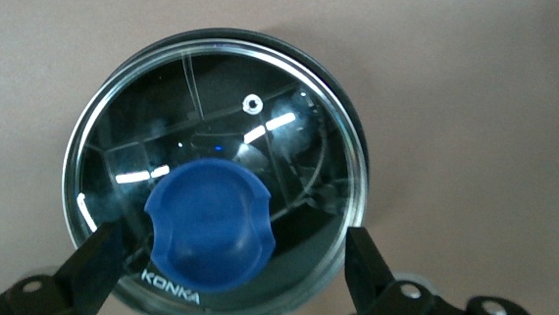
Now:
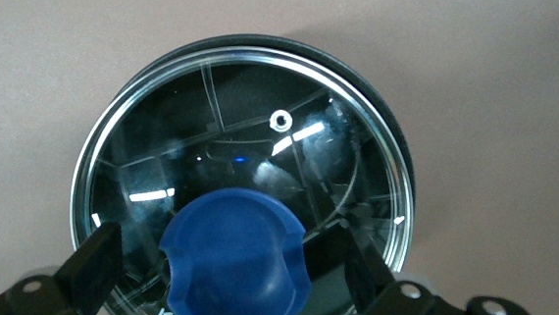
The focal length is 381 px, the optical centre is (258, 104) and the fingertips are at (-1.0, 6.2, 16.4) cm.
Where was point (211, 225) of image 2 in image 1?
[189, 191]
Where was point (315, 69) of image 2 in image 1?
[284, 60]
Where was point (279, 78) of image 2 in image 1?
[254, 70]
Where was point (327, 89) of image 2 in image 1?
[296, 80]
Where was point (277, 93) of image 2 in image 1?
[251, 84]
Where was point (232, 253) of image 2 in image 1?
[207, 215]
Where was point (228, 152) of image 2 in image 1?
[208, 142]
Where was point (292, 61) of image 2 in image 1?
[264, 53]
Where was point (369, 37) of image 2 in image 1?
[336, 35]
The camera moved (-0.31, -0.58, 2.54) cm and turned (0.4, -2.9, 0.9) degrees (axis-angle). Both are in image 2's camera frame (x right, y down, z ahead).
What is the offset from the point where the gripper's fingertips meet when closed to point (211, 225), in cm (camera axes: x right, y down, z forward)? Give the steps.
In image 1: (189, 191)
Lens distortion: small
Without the rotation = (189, 191) rotated by (-0.4, 2.9, -0.9) degrees = (210, 194)
Disparity in y = 194 - 225 = -31 px
Pixels from centre = 194 - 104 = 90 px
Depth = (focal length × move down - pixels from centre × move ahead) / disparity = (381 × (-0.58) - 90 × 2.54) / (-31) = (-220.98 - 228.6) / (-31) = -449.58 / (-31) = 14.5 cm
Right of the camera = (x - centre x) × depth / focal length = (211 - 258) × 14.5 / 381 = -1.8 cm
Down from the camera = (y - centre y) × depth / focal length = (225 - 104) × 14.5 / 381 = 4.6 cm
From the fingertips = (right, down, depth) - fingertips = (-1.8, 4.6, 14.5) - (-1.0, 6.2, 16.4) = (-0.8, -1.6, -1.9) cm
Is that point where the fingertips would close? maybe
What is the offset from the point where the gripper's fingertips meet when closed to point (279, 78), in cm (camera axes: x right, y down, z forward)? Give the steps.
In image 1: (254, 70)
Lens distortion: small
Without the rotation = (254, 70) rotated by (-0.4, 2.9, -0.9) degrees = (273, 73)
Disparity in x = 273 - 279 = -6 px, too small to triangulate
Depth ≈ 18.8 cm
Right of the camera = (x - centre x) × depth / focal length = (279 - 258) × 18.8 / 381 = 1.0 cm
Down from the camera = (y - centre y) × depth / focal length = (78 - 104) × 18.8 / 381 = -1.3 cm
From the fingertips = (right, down, depth) - fingertips = (1.0, -1.3, 18.8) - (-1.0, 6.2, 16.4) = (2.0, -7.5, 2.4) cm
Is that point where the fingertips would close? no
